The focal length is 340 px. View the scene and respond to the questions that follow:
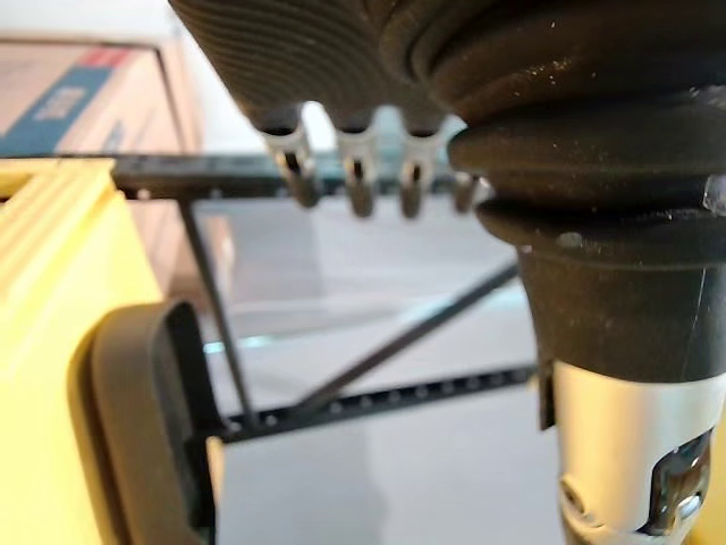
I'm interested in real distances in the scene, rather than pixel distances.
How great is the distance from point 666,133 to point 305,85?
0.07m

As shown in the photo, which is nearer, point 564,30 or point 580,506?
point 564,30

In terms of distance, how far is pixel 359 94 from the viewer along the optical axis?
0.08m

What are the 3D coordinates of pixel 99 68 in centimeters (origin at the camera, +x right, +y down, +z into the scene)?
(-47.5, -36.8, 59.2)

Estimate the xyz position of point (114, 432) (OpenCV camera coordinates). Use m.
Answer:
(-0.151, 0.088, 0.200)

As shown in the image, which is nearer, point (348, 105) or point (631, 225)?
point (631, 225)

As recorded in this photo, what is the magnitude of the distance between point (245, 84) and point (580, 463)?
106mm

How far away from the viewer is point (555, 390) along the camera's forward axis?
69mm

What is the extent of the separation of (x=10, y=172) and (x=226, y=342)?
0.25 metres

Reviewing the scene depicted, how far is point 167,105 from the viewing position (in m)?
0.75

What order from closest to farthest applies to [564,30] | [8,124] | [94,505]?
[564,30], [94,505], [8,124]

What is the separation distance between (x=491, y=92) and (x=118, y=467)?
0.865 feet

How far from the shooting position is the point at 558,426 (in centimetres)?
7.0

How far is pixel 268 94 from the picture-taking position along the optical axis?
8.1cm

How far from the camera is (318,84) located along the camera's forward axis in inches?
3.09

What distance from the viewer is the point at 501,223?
6.3cm

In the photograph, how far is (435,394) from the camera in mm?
656

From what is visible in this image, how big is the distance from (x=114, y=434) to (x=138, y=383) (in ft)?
0.10

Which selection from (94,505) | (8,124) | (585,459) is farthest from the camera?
(8,124)

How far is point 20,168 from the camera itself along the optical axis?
250mm

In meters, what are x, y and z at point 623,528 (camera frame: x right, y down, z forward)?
(0.042, 0.042, 0.058)

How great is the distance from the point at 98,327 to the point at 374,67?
10.12 inches

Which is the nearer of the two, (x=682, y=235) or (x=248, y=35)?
(x=682, y=235)
